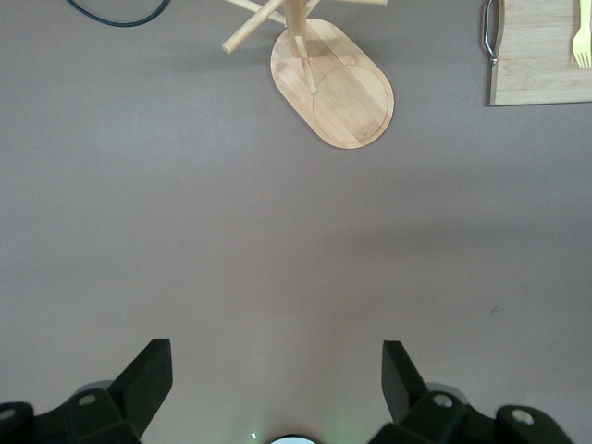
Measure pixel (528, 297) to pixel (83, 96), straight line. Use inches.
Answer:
Straight-line distance, pixel (528, 297) to pixel (83, 96): 33.1 in.
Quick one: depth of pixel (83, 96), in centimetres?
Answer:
The z-distance from the camera to pixel (83, 96) is 57.7 cm.
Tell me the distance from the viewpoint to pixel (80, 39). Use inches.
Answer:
The distance between the lens and pixel (80, 39) is 22.0 in.
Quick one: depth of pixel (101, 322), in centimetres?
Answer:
From where the picture was taken, pixel (101, 322) is about 65.9 cm away.
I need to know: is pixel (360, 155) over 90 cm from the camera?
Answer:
no
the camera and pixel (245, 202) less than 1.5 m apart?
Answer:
yes
